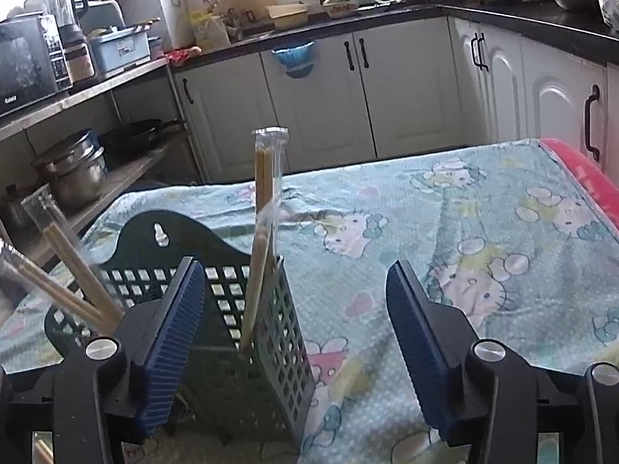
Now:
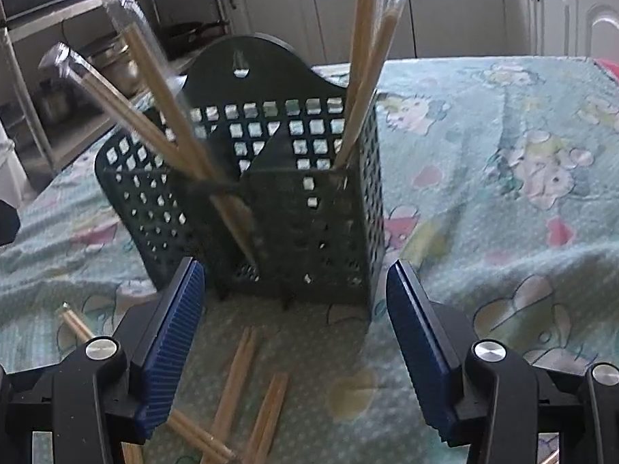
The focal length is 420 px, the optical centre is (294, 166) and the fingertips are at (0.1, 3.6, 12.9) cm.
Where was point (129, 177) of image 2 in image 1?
[71, 338]
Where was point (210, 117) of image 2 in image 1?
[142, 278]
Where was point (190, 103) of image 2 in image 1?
[123, 265]
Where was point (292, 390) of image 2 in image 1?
out of view
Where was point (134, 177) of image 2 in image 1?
[76, 339]
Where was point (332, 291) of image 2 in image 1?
[262, 432]
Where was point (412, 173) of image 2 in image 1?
[344, 302]
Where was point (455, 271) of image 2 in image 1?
[377, 406]
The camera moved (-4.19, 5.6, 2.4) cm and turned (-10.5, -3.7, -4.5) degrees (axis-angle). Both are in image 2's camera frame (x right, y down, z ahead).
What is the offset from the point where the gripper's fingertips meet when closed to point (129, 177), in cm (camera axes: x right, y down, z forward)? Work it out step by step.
Same point in image 1: (71, 338)
Lens distortion: too large to triangulate
Depth ≈ 25.3 cm
Right of the camera ≈ -10.5 cm
Down from the camera ≈ 0.7 cm
Offset = (right, down, depth) − fingertips = (-10.5, 0.7, 25.3) − (0.1, 3.6, 12.9) = (-10.6, -2.9, 12.4) cm
Would closing now pinch that exact spot? no
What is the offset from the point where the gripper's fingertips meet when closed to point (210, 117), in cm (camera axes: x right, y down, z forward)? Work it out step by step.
Same point in image 1: (142, 278)
Lens distortion: too large to triangulate
Depth ≈ 29.9 cm
Right of the camera = (x − centre x) × depth ÷ focal length = (210 − 294) × 29.9 ÷ 420 = -6.0 cm
Down from the camera = (y − centre y) × depth ÷ focal length = (117 − 166) × 29.9 ÷ 420 = -3.5 cm
Offset = (right, down, depth) − fingertips = (-6.0, -3.5, 29.9) − (0.1, 3.6, 12.9) = (-6.1, -7.1, 17.0) cm
Would closing now pinch that exact spot? no
